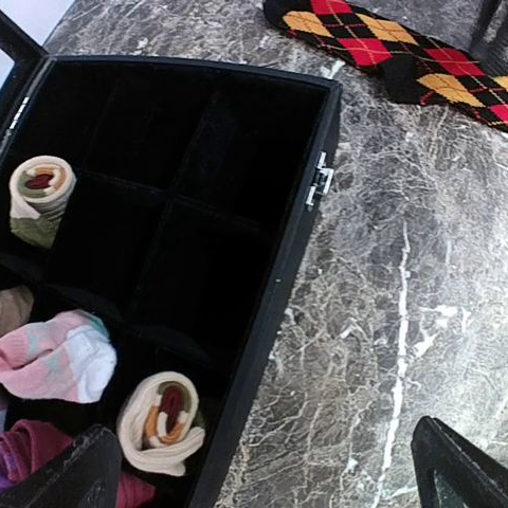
Position of the argyle sock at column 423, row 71 w.r.t. the fingertips, camera axes x forward, y right, z up, in meters. -> (0.164, 0.136, 0.208)
